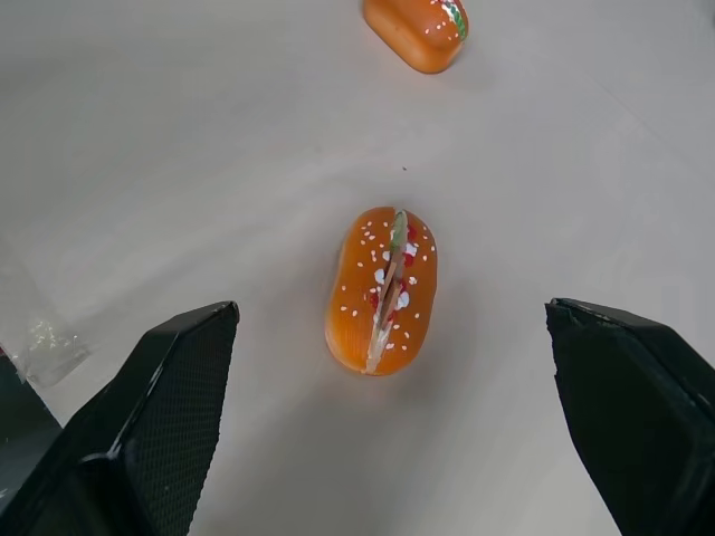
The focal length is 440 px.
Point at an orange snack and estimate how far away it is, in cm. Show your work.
Location: (426, 30)
Opposite edges: (380, 36), (466, 36)
Size in pixels = 466 - 380 = 86 px
Real size: about 5.5 cm
Depth = focal length * real size / size in pixels = 440 * 5.5 / 86 = 28.1 cm
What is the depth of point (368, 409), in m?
0.184
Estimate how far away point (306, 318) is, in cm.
19.6
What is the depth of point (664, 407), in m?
0.062
